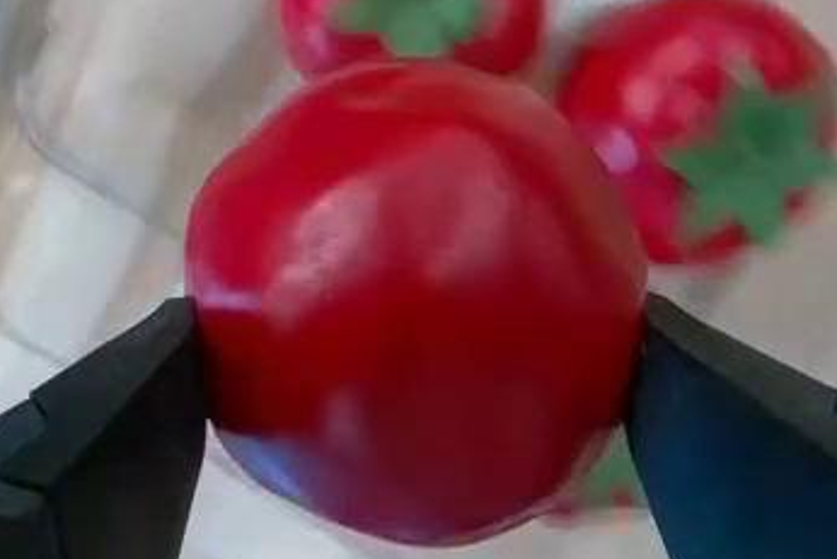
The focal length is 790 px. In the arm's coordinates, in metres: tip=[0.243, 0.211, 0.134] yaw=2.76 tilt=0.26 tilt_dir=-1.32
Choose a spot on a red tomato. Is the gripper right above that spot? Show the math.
Red tomato: pixel (417, 257)
Spot straight below the gripper: (416, 339)
Error right in the picture ≈ 0.001 m
Error up in the picture ≈ 0.016 m
Picture right, in the arm's axes = (cos(yaw), sin(yaw)) = (cos(2.76), sin(2.76)) = (-0.928, 0.372)
Picture up, in the arm's axes = (-sin(yaw), cos(yaw)) = (-0.372, -0.928)
Move = error right × picture right + error up × picture up = 0.001 × (-0.928, 0.372) + 0.016 × (-0.372, -0.928) = (-0.007, -0.014) m
Goal = tip + move = (0.243, 0.211) + (-0.007, -0.014) = (0.236, 0.197) m
Length of the move = √((-0.007)² + (-0.014)²) = 0.016 m
Lined up (within 0.02 m)? 0.016 < 0.02, so yes
